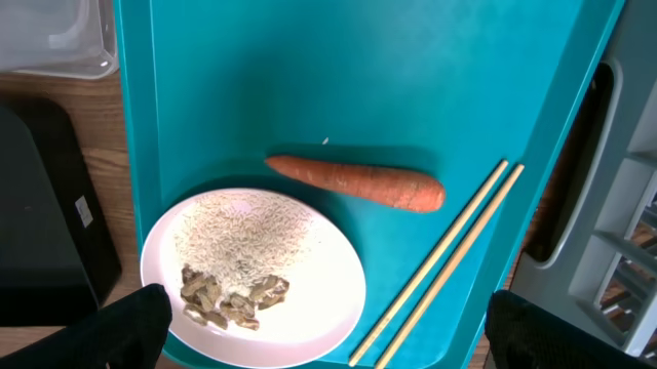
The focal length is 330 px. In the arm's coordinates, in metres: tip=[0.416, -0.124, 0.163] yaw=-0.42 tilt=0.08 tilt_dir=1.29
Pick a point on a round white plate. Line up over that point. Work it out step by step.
Round white plate: pixel (309, 323)
Going straight down, the gripper lands at: (331, 149)
Offset right in the image ~ -0.018 m
Offset up in the image ~ -0.166 m
Image right, in the arm's axes = (cos(yaw), sin(yaw)) = (cos(-0.42), sin(-0.42)) = (0.913, -0.408)
Image up, in the arm's axes = (-sin(yaw), cos(yaw)) = (0.408, 0.913)
Move = offset right * image right + offset up * image up = -0.018 * (0.913, -0.408) + (-0.166) * (0.408, 0.913) = (-0.084, -0.144) m
Target = tip + move = (0.416, -0.124) + (-0.084, -0.144) = (0.332, -0.268) m
Distance to move = sqrt((-0.084)**2 + (-0.144)**2) = 0.167 m
Lined up before moving (within 0.02 m)? 0.167 >= 0.02, so no
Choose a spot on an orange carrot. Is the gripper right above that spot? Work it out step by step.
Orange carrot: pixel (402, 189)
Going straight down, the gripper lands at: (331, 149)
Offset right in the image ~ 0.050 m
Offset up in the image ~ -0.021 m
Image right, in the arm's axes = (cos(yaw), sin(yaw)) = (cos(-0.42), sin(-0.42)) = (0.913, -0.408)
Image up, in the arm's axes = (-sin(yaw), cos(yaw)) = (0.408, 0.913)
Move = offset right * image right + offset up * image up = 0.050 * (0.913, -0.408) + (-0.021) * (0.408, 0.913) = (0.037, -0.040) m
Target = tip + move = (0.416, -0.124) + (0.037, -0.040) = (0.453, -0.164) m
Distance to move = sqrt(0.037**2 + (-0.040)**2) = 0.054 m
Lined up (within 0.02 m)? 0.054 >= 0.02, so no
